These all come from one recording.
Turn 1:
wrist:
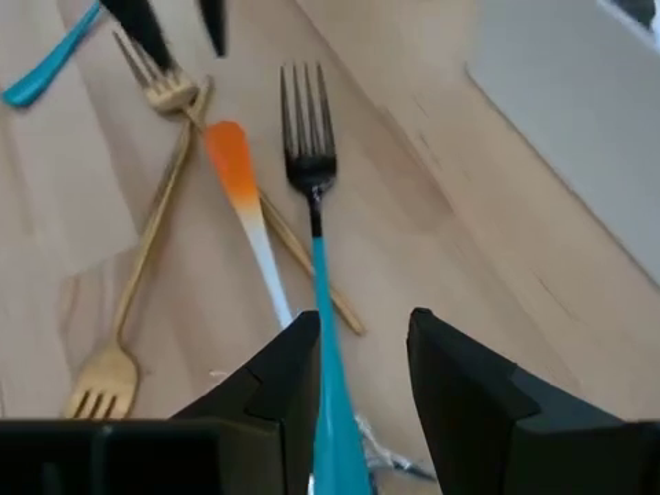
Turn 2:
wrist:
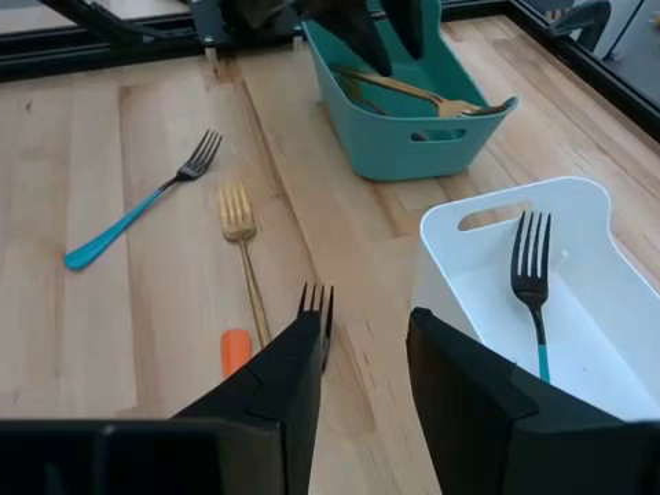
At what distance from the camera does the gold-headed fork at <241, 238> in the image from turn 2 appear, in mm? 362 millimeters
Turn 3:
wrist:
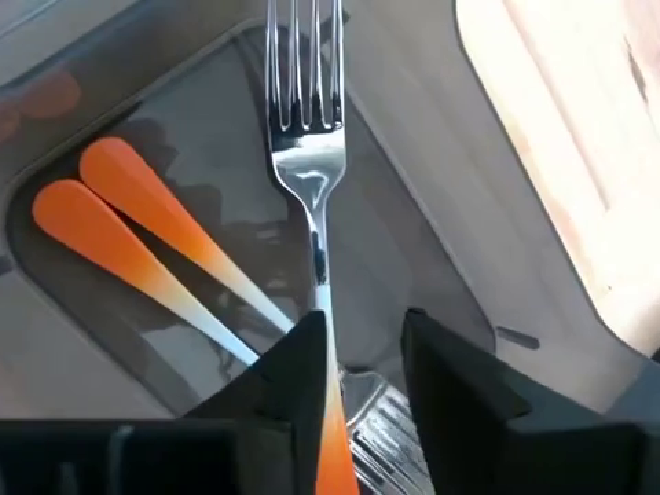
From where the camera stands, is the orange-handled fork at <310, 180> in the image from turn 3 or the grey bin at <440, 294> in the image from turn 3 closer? the orange-handled fork
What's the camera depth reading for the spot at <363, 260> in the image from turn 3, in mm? 174 millimeters
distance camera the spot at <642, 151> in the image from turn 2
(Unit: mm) 449 millimeters
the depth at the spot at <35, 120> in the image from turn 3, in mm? 131 millimeters
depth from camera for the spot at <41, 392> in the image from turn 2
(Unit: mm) 281 millimeters
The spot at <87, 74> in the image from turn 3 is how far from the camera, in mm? 134 millimeters
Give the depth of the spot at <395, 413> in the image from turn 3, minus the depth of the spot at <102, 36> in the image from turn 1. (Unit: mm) -92 millimeters
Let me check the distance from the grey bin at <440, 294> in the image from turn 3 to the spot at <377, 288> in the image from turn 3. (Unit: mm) 31 millimeters
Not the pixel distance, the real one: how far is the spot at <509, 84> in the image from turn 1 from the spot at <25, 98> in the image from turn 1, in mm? 266 millimeters
